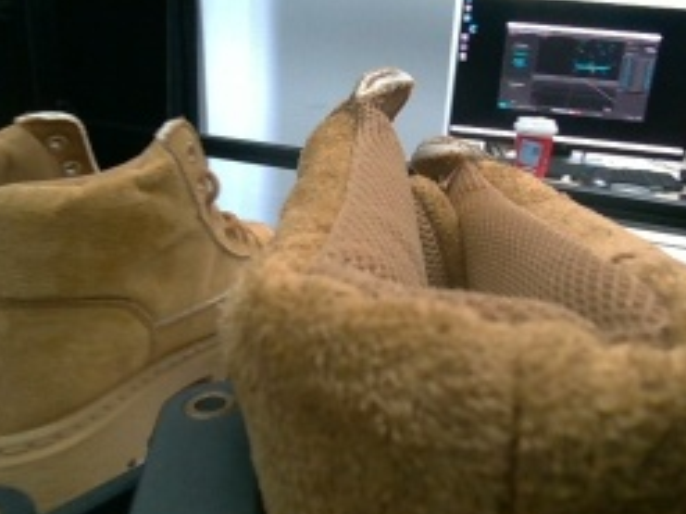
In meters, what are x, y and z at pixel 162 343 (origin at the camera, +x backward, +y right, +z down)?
(-0.274, -0.079, 0.038)

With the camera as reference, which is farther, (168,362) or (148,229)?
(168,362)

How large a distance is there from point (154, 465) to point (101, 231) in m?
0.167

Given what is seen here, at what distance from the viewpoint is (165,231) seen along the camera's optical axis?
0.252m

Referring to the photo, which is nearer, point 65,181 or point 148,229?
point 65,181

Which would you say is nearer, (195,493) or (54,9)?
(195,493)

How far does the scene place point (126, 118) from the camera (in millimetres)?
1419

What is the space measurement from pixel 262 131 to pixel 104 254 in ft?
5.207

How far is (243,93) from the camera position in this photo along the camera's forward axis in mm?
1750

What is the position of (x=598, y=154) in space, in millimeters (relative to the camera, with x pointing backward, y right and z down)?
(-1530, 669, -269)

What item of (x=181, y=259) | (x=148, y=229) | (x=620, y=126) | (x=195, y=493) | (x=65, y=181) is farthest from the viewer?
(x=620, y=126)

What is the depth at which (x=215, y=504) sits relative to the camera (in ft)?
0.221

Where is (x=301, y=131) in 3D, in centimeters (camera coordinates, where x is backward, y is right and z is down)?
(-173.6, -11.4, -35.5)

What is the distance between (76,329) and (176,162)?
0.075 m

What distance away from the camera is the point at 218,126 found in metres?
1.794

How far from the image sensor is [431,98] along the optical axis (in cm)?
160.2

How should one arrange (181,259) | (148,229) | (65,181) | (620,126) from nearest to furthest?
1. (65,181)
2. (148,229)
3. (181,259)
4. (620,126)

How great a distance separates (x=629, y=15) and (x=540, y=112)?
303mm

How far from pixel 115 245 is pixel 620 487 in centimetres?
21.2

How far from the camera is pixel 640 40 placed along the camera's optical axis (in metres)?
1.419

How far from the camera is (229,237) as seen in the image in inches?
12.66

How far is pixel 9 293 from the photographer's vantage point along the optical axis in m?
0.211

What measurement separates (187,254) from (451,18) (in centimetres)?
143.6
